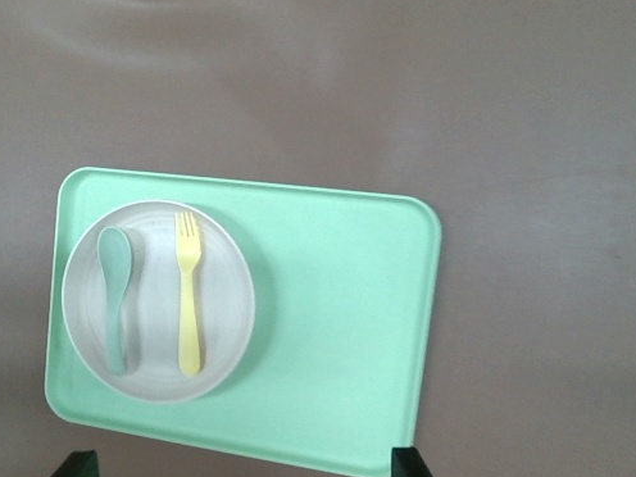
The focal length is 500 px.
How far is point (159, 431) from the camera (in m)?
0.51
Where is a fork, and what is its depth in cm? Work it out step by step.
Location: (189, 241)
Opposite edges: (188, 212), (188, 375)
Span in pixels = 375 - 212 = 163 px
True span: about 16.0 cm
Distance from the camera = focal length * true span / span in pixels = 500 * 16.0 / 163 = 49.1 cm
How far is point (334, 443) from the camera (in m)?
0.48
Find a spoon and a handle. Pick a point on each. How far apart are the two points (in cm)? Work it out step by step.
Spoon: at (114, 248), depth: about 48.8 cm
Handle: at (189, 328), depth: about 49.1 cm
Offset across the image: about 10.8 cm
Depth offset = 49.1 - 48.8 = 0.3 cm
Distance = sqrt(offset across the image^2 + depth offset^2) = sqrt(10.8^2 + 0.3^2) = 10.8 cm
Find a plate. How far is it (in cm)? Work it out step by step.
Location: (226, 299)
Opposite edges: (158, 200), (158, 401)
Span in pixels = 401 - 200 = 201 px
True span: about 20.0 cm
Distance from the camera = focal length * true span / span in pixels = 500 * 20.0 / 201 = 49.8 cm
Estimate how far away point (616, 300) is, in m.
0.43
